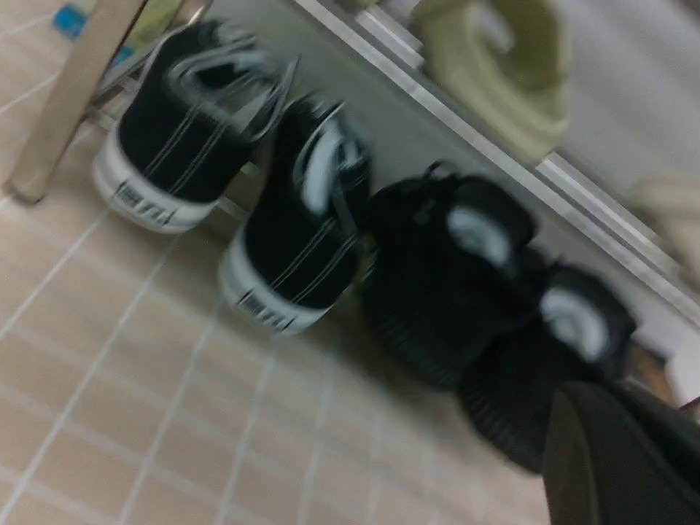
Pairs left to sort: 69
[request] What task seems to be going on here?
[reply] Handling shoes at a rack
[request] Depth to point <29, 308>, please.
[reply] Depth: 36.1cm.
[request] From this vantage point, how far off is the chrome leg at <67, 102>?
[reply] Close to 37.6cm.
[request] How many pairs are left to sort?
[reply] There are 69 pairs left to sort.
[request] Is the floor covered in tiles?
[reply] Yes, the floor is covered in tiles.
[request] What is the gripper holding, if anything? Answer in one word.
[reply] Nothing
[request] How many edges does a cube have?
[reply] A cube has 12 edges.
